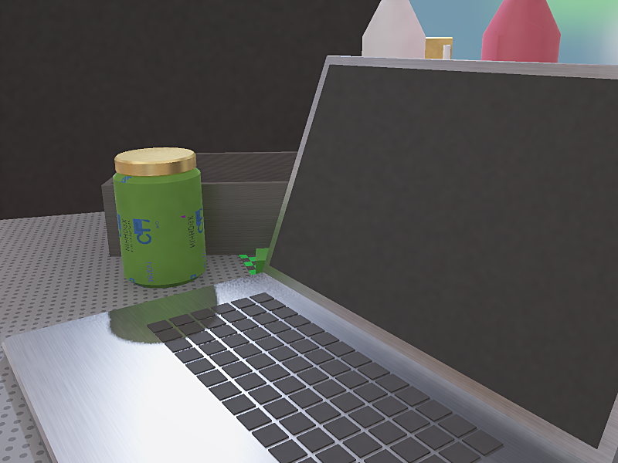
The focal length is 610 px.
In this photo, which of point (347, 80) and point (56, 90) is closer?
point (347, 80)

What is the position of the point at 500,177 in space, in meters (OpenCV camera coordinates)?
(0.127, -0.036, 0.404)

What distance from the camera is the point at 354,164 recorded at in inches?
20.50

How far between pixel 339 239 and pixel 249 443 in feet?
0.703

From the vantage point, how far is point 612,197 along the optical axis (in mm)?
343

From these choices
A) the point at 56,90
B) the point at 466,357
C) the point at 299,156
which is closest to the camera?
the point at 466,357

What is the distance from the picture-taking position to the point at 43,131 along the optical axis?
105.3 centimetres

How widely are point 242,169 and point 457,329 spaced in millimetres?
490

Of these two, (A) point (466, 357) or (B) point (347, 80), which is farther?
(B) point (347, 80)

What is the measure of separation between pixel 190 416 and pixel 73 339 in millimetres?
148

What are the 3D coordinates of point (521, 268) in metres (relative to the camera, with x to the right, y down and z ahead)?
(0.133, 0.023, 0.380)

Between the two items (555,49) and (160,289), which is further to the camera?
(555,49)

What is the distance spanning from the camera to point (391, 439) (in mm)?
348

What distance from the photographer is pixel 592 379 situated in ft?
1.096

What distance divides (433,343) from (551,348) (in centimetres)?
8.7

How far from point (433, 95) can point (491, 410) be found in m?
0.233

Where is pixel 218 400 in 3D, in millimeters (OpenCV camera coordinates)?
(-58, 108, 389)

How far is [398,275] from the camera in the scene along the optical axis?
45.9 cm

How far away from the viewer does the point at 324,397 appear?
391mm

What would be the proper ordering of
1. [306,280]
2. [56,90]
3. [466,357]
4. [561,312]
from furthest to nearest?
[56,90], [306,280], [466,357], [561,312]

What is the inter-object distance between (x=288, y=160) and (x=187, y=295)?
33.3cm

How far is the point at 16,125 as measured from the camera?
3.409 ft

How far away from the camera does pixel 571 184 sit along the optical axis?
0.364 meters
